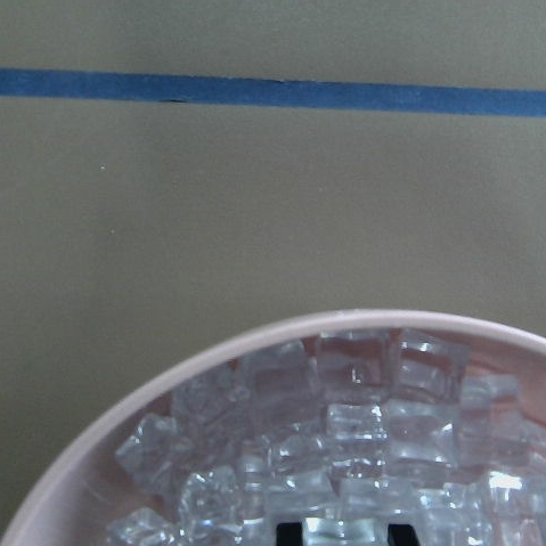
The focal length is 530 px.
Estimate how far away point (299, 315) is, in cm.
21.7
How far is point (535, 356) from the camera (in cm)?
16.4
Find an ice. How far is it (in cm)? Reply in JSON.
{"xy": [143, 528], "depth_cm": 17.9}
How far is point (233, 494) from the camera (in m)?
0.172
